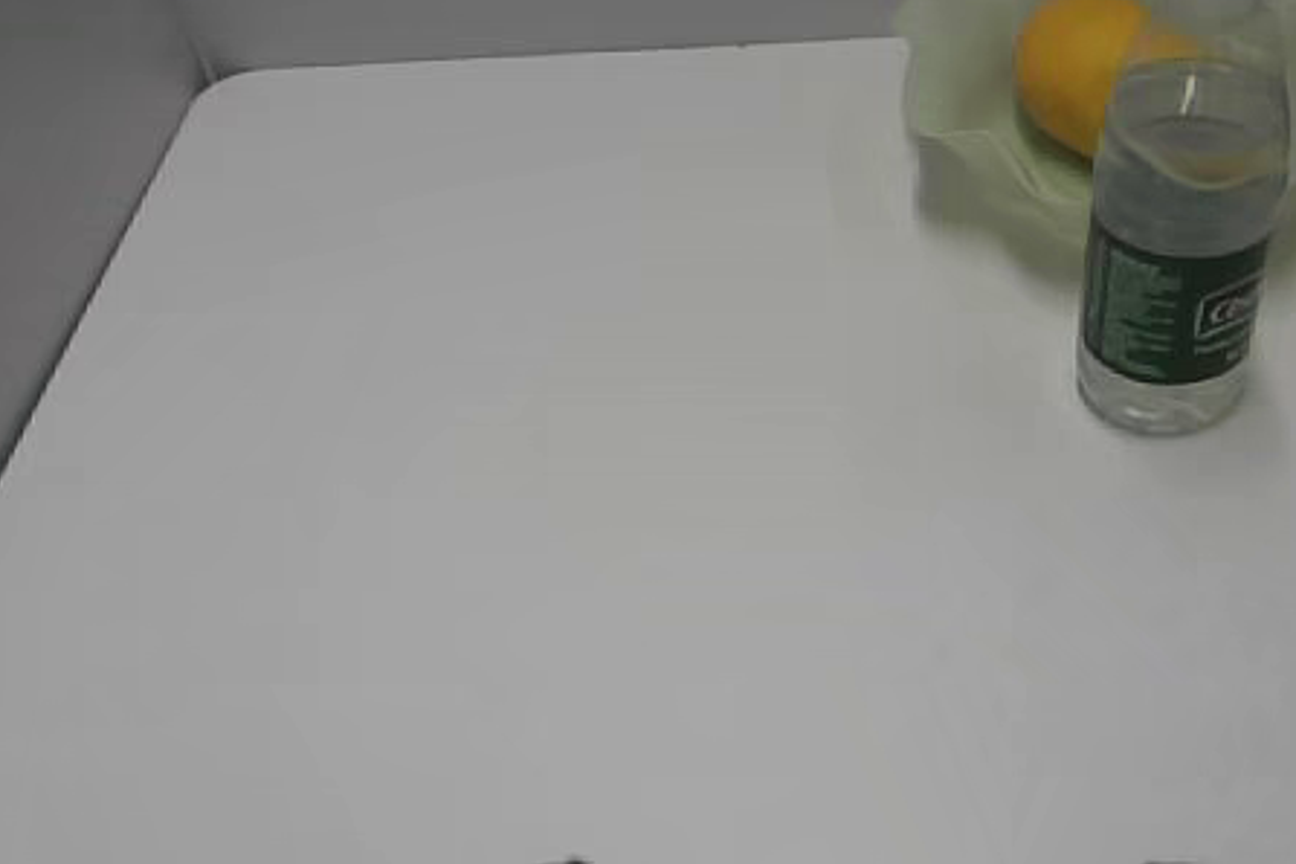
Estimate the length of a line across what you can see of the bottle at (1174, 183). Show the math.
Physical size ≈ 5.6 cm
Edges: (1094, 176), (1279, 194)
Size in pixels = √((1279 − 1094)² + (194 − 176)²) = 186 px
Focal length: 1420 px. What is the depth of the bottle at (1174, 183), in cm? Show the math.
Depth = focal length × physical size ÷ size in pixels = 1420 × 5.6 ÷ 186 = 42.8 cm
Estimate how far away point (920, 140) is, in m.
0.633
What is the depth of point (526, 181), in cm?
62.9
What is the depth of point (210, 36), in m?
0.690
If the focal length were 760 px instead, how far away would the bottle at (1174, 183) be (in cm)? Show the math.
Depth = focal length × physical size ÷ size in pixels = 760 × 5.6 ÷ 186 = 22.9 cm
